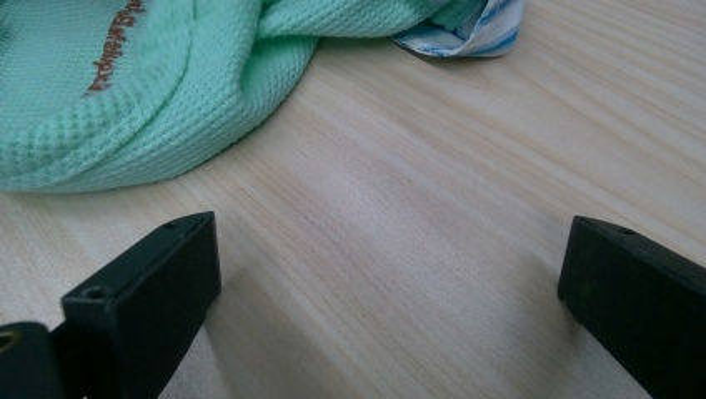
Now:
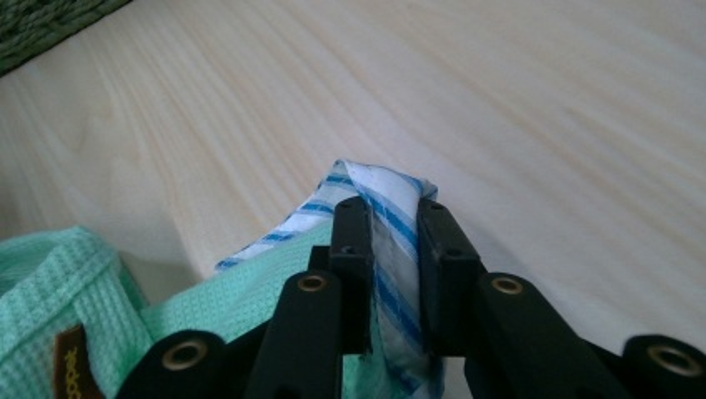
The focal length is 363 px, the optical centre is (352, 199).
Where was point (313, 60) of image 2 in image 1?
out of view
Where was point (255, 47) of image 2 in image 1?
out of view
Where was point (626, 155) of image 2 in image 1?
out of view
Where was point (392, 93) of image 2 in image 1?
out of view
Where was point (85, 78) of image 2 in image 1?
out of view
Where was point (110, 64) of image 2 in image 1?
out of view
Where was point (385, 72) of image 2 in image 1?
out of view
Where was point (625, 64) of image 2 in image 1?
out of view
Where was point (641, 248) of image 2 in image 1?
out of view
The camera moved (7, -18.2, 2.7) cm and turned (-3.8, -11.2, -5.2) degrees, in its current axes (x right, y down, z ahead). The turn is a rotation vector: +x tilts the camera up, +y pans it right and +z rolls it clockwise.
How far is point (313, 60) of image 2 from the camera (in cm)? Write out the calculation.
Match in image 1: out of view, so can't triangulate
Estimated depth ≈ 18.8 cm
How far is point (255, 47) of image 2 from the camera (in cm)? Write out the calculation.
Match in image 1: out of view, so can't triangulate
Estimated depth ≈ 19.8 cm
